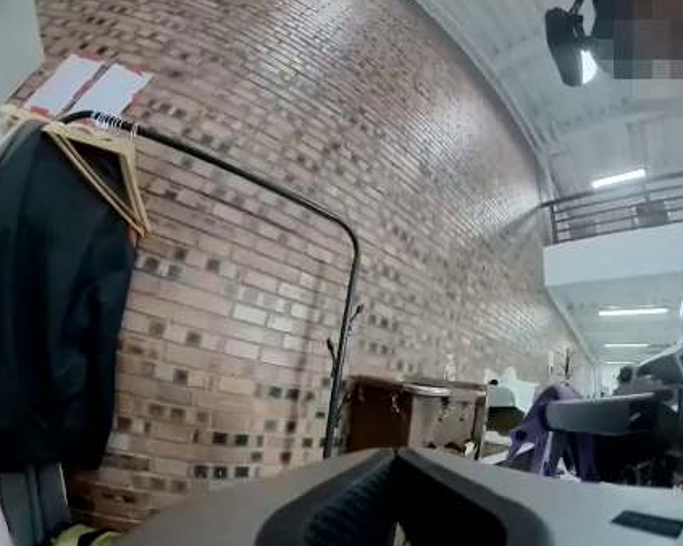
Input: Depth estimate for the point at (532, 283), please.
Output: 94.4 inches
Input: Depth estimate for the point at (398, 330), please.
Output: 45.3 inches
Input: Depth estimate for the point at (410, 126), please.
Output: 61.4 inches
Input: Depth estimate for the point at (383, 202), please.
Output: 50.1 inches
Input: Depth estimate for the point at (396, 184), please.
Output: 53.5 inches
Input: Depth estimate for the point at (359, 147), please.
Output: 49.7 inches
